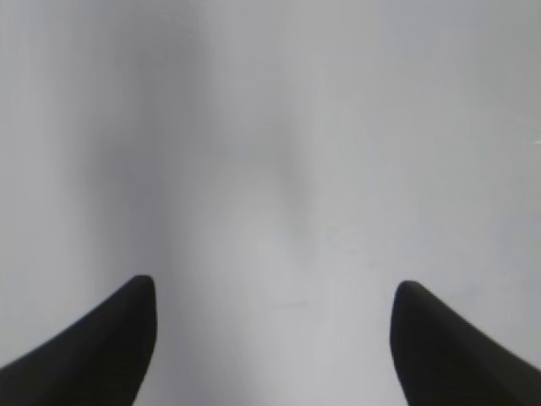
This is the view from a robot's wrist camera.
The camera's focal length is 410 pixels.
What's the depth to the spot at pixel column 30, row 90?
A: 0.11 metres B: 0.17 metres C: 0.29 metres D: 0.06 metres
C
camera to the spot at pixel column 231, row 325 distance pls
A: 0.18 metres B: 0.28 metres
B
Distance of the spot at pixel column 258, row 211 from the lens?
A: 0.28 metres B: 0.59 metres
A
